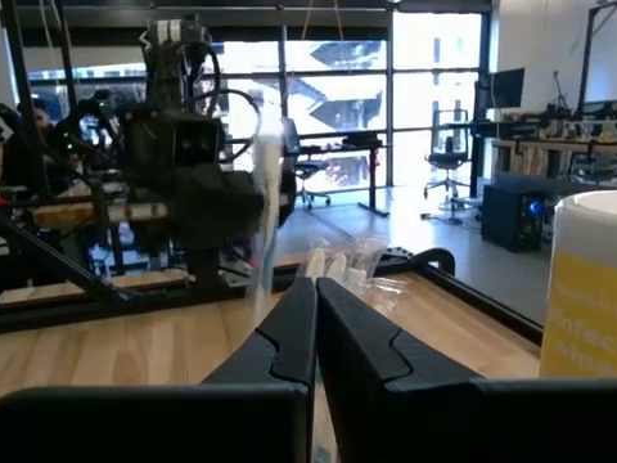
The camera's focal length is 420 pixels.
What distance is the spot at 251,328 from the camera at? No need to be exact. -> roughly 57cm
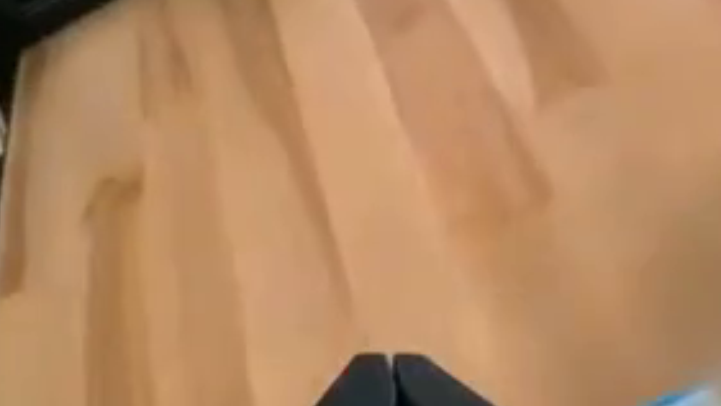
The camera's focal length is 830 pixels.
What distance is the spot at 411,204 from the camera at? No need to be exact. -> roughly 34cm
